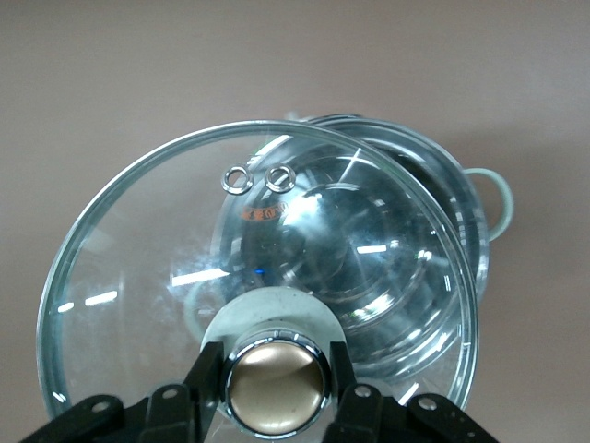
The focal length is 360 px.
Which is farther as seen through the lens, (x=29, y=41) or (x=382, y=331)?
(x=29, y=41)

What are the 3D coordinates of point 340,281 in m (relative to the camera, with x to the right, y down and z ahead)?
(0.027, 0.036, 0.226)

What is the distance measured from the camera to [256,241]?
218 millimetres

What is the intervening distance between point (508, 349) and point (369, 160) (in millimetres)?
408

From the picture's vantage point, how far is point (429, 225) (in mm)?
208

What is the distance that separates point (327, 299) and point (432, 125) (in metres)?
0.30

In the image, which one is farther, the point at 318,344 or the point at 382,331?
the point at 382,331

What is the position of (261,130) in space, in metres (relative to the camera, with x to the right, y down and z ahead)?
(-0.020, -0.052, 0.197)

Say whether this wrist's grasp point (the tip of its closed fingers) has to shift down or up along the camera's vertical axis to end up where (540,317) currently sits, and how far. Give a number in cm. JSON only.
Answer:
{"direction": "down", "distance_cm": 5.8}

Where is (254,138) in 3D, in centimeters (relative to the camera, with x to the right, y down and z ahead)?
(-2.4, -4.8, 20.0)

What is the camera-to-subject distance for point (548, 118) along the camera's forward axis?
43.9cm

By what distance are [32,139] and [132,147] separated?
11.1 cm

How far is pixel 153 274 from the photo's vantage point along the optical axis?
0.21 m

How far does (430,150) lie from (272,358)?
259 mm

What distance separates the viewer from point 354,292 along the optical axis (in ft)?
0.73

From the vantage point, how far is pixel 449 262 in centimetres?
20.7

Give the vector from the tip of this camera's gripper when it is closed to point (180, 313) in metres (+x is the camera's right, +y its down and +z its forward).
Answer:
(-0.060, -0.010, 0.048)

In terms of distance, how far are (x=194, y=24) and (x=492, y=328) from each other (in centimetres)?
52.2

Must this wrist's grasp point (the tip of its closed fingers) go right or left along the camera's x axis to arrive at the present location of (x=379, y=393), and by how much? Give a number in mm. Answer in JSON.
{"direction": "right", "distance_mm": 37}

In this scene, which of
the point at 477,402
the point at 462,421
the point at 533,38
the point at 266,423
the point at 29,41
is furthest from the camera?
the point at 477,402

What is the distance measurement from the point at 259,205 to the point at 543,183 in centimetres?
41.1

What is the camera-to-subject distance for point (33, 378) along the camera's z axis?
431 mm

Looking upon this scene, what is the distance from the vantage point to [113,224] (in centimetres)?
19.7

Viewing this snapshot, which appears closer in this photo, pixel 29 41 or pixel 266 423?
pixel 266 423

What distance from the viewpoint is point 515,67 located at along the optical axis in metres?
0.43

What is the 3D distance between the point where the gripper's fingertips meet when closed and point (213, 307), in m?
0.06

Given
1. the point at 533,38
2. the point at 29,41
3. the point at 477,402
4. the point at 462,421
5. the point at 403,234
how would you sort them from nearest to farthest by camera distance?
the point at 462,421, the point at 403,234, the point at 29,41, the point at 533,38, the point at 477,402
